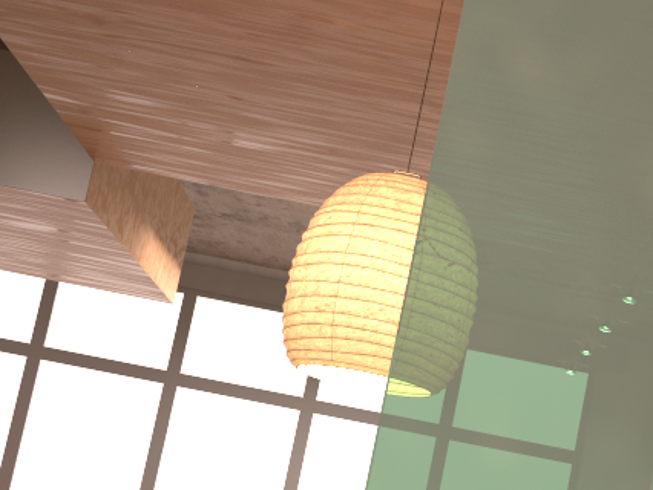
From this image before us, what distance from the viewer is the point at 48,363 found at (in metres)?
10.1

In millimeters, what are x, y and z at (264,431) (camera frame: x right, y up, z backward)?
(-456, -1366, -9912)

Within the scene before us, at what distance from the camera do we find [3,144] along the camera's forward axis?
19.2 feet

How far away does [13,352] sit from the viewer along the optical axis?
33.3ft

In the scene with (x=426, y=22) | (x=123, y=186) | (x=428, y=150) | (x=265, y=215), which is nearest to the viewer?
(x=426, y=22)

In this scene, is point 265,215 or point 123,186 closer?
point 123,186

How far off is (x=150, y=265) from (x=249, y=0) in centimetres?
353

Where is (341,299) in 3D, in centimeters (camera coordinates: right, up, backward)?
(3, -11, -276)

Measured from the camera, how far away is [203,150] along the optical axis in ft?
17.3

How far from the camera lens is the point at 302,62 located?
4.12 meters

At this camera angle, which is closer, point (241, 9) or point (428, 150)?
point (241, 9)

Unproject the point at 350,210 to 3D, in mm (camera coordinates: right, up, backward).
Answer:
(51, 69, -2835)

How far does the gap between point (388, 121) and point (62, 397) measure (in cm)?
618

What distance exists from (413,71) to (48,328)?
6.71 meters

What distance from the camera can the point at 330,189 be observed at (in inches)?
213

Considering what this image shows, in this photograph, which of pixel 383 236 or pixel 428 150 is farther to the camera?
pixel 428 150

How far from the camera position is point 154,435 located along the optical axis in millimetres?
9941

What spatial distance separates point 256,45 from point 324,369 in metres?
1.34

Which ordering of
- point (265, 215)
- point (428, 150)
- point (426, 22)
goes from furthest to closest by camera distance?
point (265, 215) → point (428, 150) → point (426, 22)

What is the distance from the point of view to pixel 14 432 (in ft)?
32.8

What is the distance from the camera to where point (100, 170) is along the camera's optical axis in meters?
5.92

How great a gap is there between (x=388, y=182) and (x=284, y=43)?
1243mm

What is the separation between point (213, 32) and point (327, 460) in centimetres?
619
